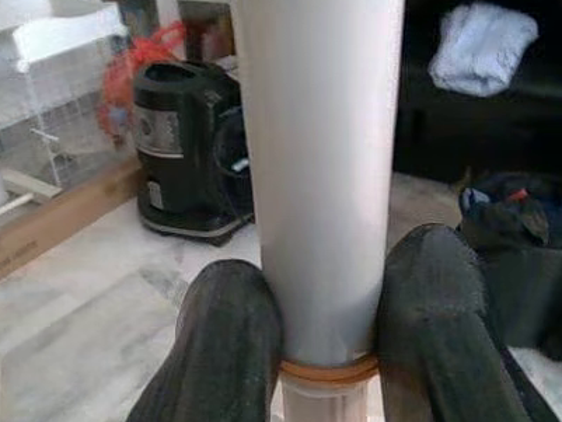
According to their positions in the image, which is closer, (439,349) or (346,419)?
(439,349)

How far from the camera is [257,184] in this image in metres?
0.09

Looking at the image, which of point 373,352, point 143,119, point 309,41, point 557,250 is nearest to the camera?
point 309,41

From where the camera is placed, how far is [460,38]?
4.024 feet

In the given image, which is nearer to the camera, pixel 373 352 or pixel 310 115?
pixel 310 115

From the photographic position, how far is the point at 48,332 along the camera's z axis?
4.069ft

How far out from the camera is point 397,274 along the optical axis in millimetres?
97

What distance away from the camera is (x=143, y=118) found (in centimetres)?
142.4

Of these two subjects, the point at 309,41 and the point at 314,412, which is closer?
the point at 309,41

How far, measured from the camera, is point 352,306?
0.09m

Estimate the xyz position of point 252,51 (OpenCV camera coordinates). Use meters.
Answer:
(-0.004, -0.021, 0.077)

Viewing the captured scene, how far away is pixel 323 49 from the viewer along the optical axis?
7.3 centimetres

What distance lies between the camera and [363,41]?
0.07 metres

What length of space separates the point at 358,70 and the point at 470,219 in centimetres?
108.4

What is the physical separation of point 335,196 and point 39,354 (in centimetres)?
125.5

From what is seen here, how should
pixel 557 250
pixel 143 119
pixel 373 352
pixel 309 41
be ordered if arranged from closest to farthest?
1. pixel 309 41
2. pixel 373 352
3. pixel 557 250
4. pixel 143 119

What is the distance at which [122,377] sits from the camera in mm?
1126

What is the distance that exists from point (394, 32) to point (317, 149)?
0.059 ft

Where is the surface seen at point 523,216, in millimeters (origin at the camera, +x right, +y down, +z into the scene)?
(459, 11, 1088)

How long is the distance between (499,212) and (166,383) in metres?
1.12

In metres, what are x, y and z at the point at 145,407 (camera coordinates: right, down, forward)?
(-0.016, 0.023, 0.066)

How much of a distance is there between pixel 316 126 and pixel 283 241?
0.064ft

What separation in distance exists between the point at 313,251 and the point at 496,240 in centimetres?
104.5
